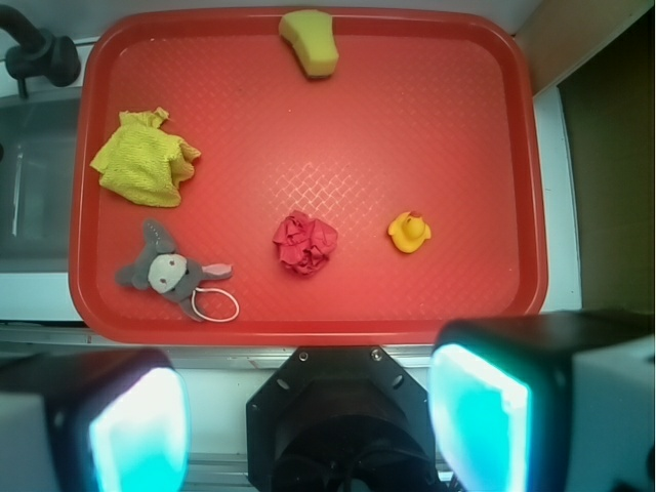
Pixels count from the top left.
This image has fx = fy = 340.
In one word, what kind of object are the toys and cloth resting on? Tray
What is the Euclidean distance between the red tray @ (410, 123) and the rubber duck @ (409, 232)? About 10.2 cm
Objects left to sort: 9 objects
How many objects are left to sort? There are 9 objects left to sort.
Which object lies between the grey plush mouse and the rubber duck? A crumpled red object lies between the plush mouse and the duck.
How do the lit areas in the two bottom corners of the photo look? Overexposed, with a cyan glow
